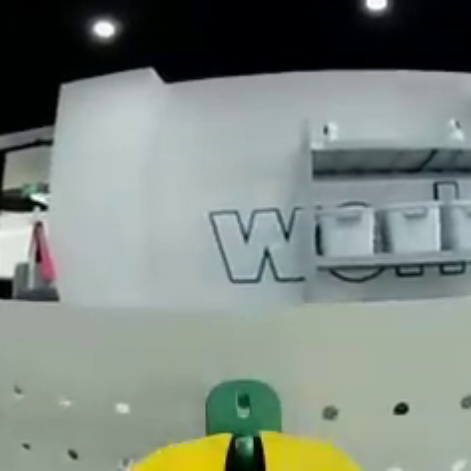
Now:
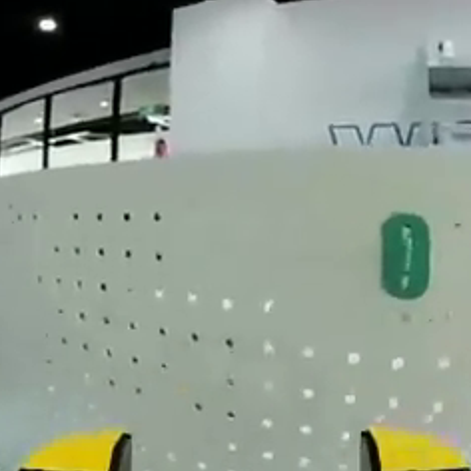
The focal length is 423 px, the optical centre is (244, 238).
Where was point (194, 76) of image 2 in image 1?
[77, 157]
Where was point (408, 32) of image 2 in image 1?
[294, 113]
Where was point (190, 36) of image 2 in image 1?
[75, 115]
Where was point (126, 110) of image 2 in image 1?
[9, 187]
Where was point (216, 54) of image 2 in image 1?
[99, 134]
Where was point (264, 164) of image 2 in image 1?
[60, 327]
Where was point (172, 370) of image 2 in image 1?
out of view
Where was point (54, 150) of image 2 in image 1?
out of view
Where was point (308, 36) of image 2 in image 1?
[193, 118]
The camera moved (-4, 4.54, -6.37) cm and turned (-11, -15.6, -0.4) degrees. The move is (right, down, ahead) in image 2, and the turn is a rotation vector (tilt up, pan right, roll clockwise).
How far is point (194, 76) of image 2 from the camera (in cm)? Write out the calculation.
In image 1: (77, 157)
Lens distortion: too large to triangulate
Depth ~ 269.7 cm
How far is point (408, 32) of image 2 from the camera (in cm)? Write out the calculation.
In image 1: (294, 113)
Lens distortion: too large to triangulate
Depth ~ 232.2 cm
